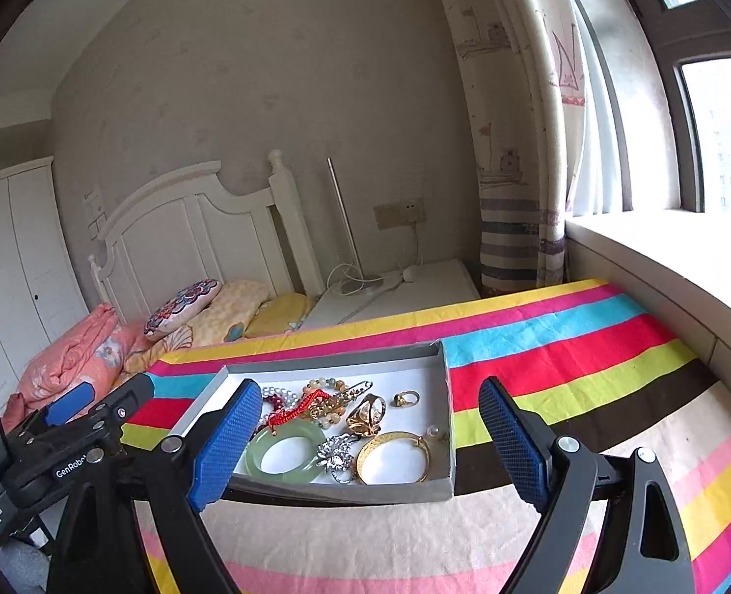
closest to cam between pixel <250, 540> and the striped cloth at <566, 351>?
Pixel <250, 540> is nearer the lens.
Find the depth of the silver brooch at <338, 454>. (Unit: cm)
Roughly 22.6 centimetres.
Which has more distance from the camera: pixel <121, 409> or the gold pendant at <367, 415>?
The gold pendant at <367, 415> is deeper.
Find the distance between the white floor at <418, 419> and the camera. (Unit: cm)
The camera is 25.5 centimetres from the white floor at <418, 419>.
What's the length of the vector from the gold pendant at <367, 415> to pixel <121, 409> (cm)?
About 20.6 centimetres apart.
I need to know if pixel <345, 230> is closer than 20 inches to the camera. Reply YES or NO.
NO
